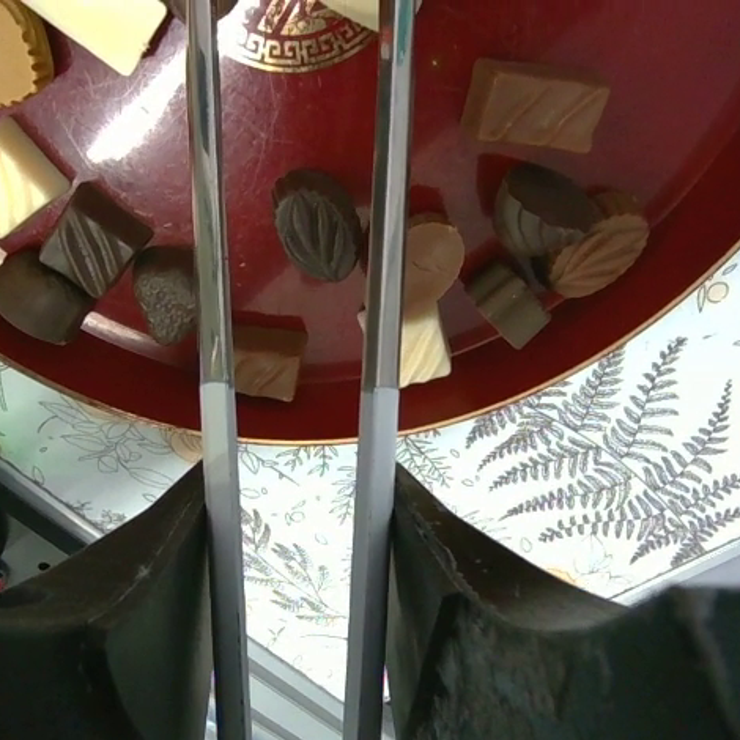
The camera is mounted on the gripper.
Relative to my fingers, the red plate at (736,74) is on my right.
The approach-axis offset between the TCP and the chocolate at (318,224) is 8.5 cm.
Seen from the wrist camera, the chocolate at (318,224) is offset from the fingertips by 0.5 cm right.
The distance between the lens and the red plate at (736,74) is 19.1 cm.
